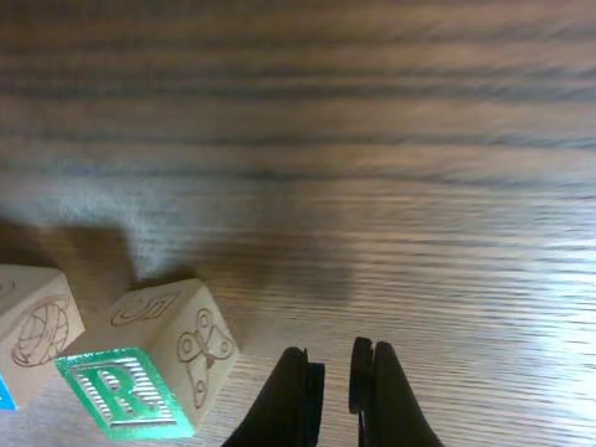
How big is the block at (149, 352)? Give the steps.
Actual span: about 4.1 cm
Edge pixels: (114, 304), (201, 423)
Span in the image = sqrt((201 - 114)^2 + (423 - 304)^2) = 147 px
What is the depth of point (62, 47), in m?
0.10
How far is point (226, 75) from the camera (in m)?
0.09
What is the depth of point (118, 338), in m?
0.10
